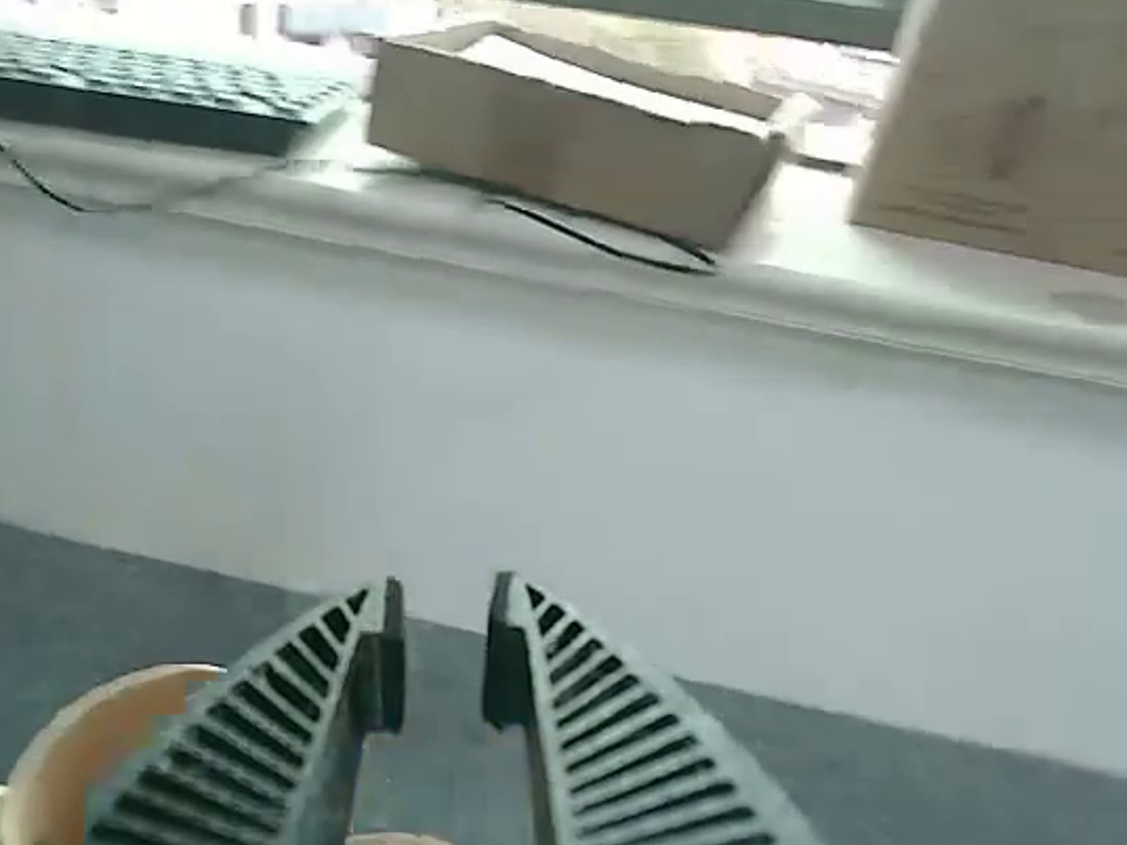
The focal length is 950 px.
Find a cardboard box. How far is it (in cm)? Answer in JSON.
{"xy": [583, 129], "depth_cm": 42.9}
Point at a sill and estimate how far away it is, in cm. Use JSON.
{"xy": [802, 270], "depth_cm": 42.9}
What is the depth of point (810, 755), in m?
0.523
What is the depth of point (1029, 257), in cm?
45.6
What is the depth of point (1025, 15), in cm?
40.6
